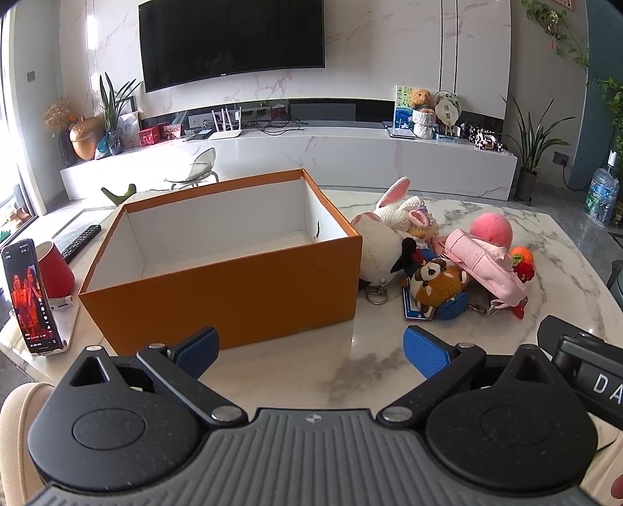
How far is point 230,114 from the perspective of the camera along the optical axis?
1.617 m

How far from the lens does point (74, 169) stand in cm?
167.1

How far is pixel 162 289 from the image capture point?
0.242 metres

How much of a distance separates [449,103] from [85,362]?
186.9cm

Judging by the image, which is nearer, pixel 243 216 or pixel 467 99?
pixel 243 216

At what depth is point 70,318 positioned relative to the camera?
32.4cm

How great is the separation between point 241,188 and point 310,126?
1439 mm

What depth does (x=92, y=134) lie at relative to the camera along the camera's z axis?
1577mm

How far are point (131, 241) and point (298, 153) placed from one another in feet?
4.288

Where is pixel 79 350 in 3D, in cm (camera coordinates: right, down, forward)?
(-31.8, 12.3, 28.6)

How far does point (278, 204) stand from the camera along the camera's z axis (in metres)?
0.456

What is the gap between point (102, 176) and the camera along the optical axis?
1703mm

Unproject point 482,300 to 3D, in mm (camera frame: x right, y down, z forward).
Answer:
(236, 56, 353)

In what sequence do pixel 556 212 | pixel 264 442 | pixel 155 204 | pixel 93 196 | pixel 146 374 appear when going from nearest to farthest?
1. pixel 264 442
2. pixel 146 374
3. pixel 155 204
4. pixel 556 212
5. pixel 93 196

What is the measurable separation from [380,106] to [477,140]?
634 mm

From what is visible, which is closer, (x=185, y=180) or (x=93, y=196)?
(x=185, y=180)

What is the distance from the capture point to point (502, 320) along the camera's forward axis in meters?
0.324
